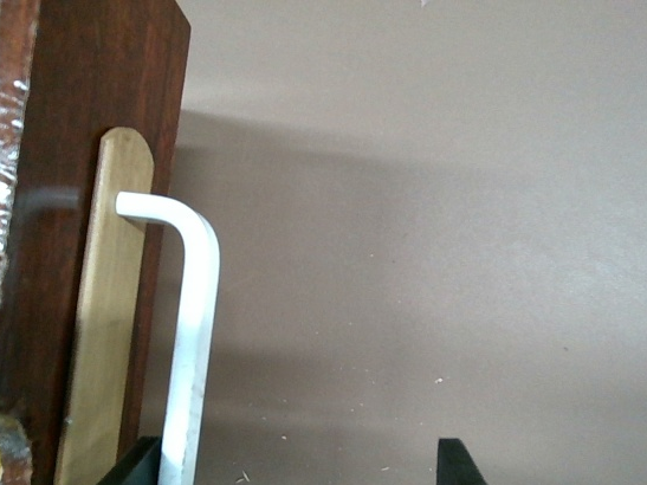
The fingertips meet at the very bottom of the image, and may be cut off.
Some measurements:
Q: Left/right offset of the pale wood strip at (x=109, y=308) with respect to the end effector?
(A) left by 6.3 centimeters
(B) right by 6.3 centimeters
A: A
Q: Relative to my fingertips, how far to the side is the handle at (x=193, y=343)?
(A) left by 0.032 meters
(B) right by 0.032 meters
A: A
